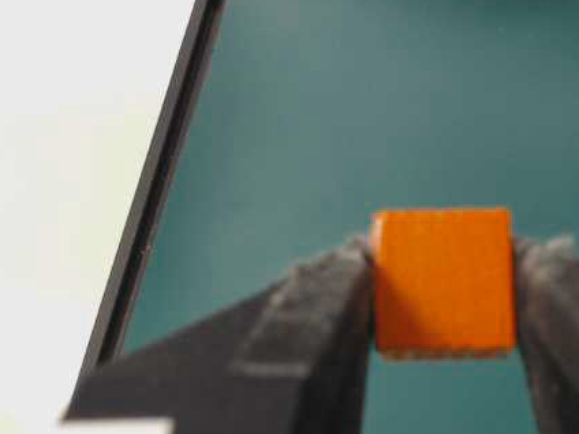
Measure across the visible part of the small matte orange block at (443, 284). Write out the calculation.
Actual size ≈ 2.3 cm
Edge pixels: (440, 211), (446, 355)
Apparent size = √((446 - 440)² + (355 - 211)²) = 144 px
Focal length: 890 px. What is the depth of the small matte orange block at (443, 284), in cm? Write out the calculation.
Distance from the camera = focal length × actual size / apparent size = 890 × 2.3 / 144 = 14.2 cm
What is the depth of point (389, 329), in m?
0.14
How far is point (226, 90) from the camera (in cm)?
36.7
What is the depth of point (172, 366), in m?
0.08
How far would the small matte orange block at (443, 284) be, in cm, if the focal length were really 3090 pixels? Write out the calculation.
Distance from the camera = focal length × actual size / apparent size = 3090 × 2.3 / 144 = 49.4 cm
